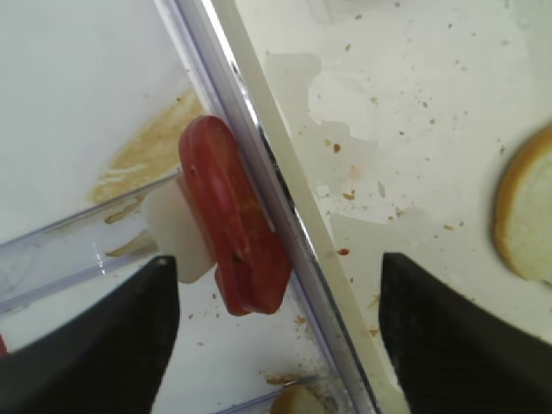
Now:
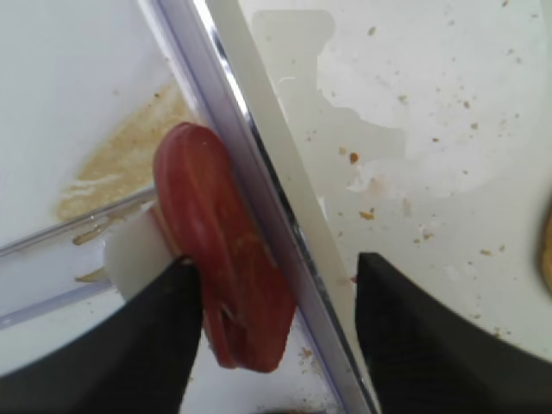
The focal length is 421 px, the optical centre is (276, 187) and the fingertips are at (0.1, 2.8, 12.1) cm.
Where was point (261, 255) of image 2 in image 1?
[262, 220]
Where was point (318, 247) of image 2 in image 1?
[309, 222]
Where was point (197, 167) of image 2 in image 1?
[215, 144]
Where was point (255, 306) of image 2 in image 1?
[259, 256]
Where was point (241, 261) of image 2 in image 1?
[246, 222]
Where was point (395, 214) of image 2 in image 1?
[372, 195]
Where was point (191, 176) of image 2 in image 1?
[211, 147]
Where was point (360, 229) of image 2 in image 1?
[344, 208]
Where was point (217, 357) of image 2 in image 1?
[227, 305]
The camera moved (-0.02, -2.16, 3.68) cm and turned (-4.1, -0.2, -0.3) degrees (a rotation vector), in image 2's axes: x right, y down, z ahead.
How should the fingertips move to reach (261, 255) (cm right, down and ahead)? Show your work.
In image 1: (262, 220)
Lens distortion: small
Corrected for the turn = (262, 220) rotated by (4.1, 0.2, 0.3) degrees = (263, 190)
Parallax in y = 190 - 255 = -65 px
Pixels from centre = 190 - 187 = 3 px
Depth = (focal length * move down - pixels from centre * move ahead) / parallax = (421 * (-2.16) - 3 * 3.68) / (-65) = (-909.36 - 11.04) / (-65) = -920.4 / (-65) = 14.2 cm
Right of the camera = (x - centre x) * depth / focal length = (261 - 276) * 14.2 / 421 = -0.5 cm
Down from the camera = (y - centre y) * depth / focal length = (255 - 187) * 14.2 / 421 = 2.3 cm
From the fingertips = (right, down, depth) - fingertips = (-0.5, 2.3, 14.2) - (0.1, 2.8, 12.1) = (-0.6, -0.5, 2.1) cm
Would the fingertips close on that exact spot? no
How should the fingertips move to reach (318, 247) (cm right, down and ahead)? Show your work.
In image 1: (309, 222)
Lens distortion: small
Corrected for the turn = (309, 222) rotated by (4.1, 0.2, 0.3) degrees = (310, 192)
Parallax in y = 192 - 247 = -55 px
Pixels from centre = 192 - 187 = 5 px
Depth = (focal length * move down - pixels from centre * move ahead) / parallax = (421 * (-2.16) - 5 * 3.68) / (-55) = (-909.36 - 18.4) / (-55) = -927.76 / (-55) = 16.9 cm
Right of the camera = (x - centre x) * depth / focal length = (318 - 276) * 16.9 / 421 = 1.7 cm
Down from the camera = (y - centre y) * depth / focal length = (247 - 187) * 16.9 / 421 = 2.4 cm
From the fingertips = (right, down, depth) - fingertips = (1.7, 2.4, 16.9) - (0.1, 2.8, 12.1) = (1.6, -0.4, 4.8) cm
Would the fingertips close on that exact spot? no
